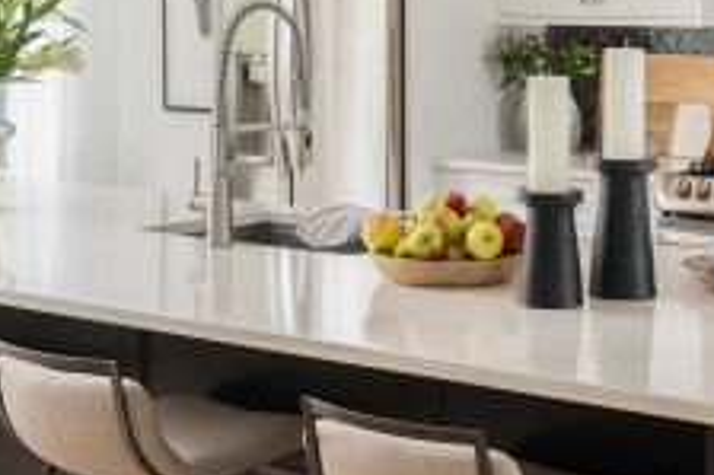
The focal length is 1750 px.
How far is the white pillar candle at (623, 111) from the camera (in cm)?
306.1
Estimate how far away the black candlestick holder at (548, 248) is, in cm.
301.4
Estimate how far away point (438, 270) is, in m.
3.199
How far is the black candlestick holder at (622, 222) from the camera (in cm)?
311.1
